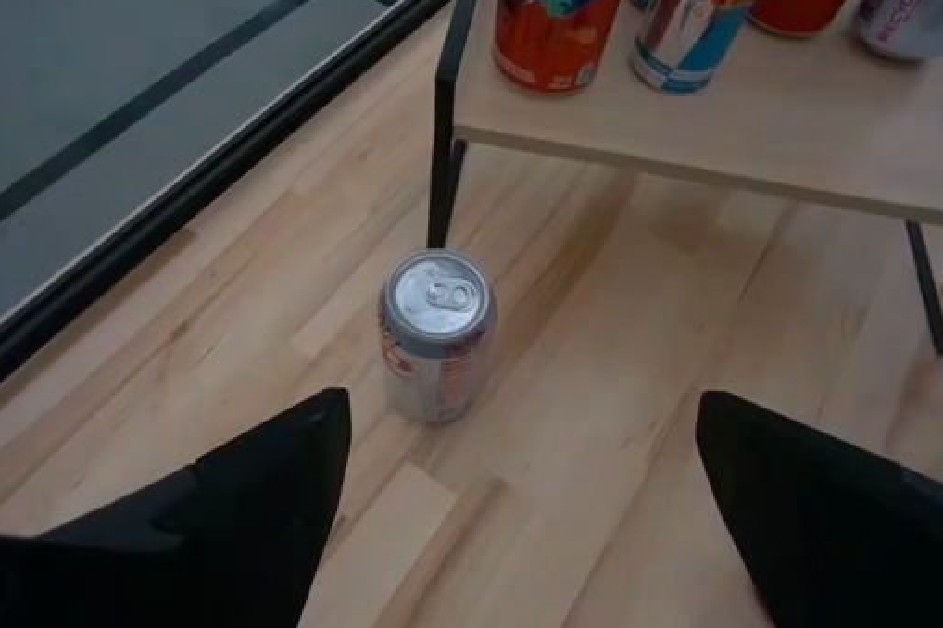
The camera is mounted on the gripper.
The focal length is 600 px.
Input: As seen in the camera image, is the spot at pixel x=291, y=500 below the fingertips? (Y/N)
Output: Y
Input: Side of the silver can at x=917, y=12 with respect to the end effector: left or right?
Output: right
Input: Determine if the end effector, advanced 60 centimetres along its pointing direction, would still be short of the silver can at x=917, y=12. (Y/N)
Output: N
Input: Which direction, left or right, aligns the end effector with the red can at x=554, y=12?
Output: right
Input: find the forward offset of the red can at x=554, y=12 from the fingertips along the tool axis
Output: approx. 24.0 centimetres
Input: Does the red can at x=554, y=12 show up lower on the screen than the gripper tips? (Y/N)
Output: N
